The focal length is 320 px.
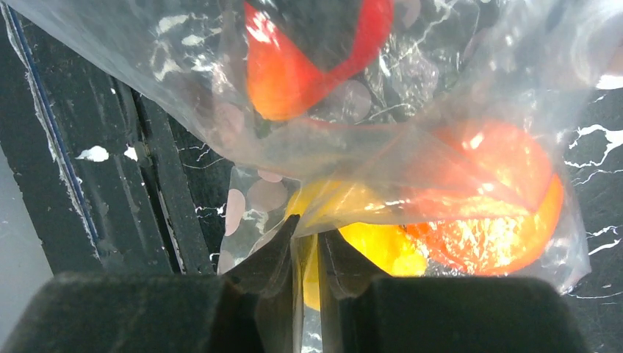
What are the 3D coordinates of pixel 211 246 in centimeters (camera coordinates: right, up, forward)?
(-7.9, -5.2, 24.8)

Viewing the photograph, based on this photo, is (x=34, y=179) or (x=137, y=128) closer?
(x=137, y=128)

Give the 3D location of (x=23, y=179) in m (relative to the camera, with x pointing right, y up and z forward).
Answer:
(-0.242, 0.001, 0.264)

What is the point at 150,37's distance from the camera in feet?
0.720

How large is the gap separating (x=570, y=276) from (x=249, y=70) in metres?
0.245

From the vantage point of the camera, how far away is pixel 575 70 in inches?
6.77

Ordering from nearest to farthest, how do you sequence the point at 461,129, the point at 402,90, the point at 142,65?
the point at 461,129, the point at 402,90, the point at 142,65

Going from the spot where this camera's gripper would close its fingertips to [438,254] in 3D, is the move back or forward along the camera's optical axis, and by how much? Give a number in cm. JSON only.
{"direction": "forward", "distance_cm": 2.9}

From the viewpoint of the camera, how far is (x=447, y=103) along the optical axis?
0.187 m

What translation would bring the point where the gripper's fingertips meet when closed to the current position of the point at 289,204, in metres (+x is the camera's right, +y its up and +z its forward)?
(-0.014, 0.002, 0.069)

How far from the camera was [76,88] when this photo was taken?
0.785 ft

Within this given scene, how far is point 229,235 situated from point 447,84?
0.179 meters

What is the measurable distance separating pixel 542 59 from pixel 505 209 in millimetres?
88

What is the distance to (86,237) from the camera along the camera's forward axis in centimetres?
26.6

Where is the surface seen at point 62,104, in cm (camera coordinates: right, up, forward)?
(-19.3, 5.9, 24.4)

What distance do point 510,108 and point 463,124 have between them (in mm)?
27

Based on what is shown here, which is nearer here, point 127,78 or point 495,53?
point 495,53

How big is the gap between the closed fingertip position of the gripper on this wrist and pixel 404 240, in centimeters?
6.2

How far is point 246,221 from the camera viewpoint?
23.0cm

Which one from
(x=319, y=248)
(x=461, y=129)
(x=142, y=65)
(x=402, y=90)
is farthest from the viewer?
(x=142, y=65)

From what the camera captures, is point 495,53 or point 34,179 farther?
point 34,179

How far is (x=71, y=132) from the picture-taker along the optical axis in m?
0.248

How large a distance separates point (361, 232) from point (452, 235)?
0.166 ft

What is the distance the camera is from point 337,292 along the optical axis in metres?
0.061

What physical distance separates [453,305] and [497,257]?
0.164m

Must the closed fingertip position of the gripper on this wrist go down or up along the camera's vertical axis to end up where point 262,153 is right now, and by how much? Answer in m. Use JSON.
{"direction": "up", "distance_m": 0.037}

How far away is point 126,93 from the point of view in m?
0.235
